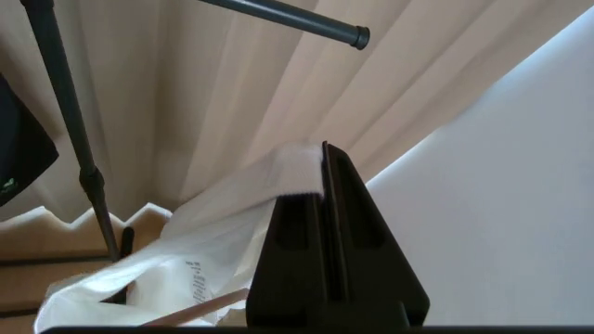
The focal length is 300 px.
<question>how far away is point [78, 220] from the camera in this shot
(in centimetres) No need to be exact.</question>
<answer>111</answer>
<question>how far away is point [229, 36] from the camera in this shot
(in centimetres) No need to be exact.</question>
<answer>59</answer>
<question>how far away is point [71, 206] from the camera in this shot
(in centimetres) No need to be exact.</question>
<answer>105</answer>
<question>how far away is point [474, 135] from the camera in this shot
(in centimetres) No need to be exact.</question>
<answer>91</answer>
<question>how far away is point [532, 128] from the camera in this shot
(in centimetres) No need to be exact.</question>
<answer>78</answer>
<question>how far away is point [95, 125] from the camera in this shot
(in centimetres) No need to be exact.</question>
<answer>72</answer>
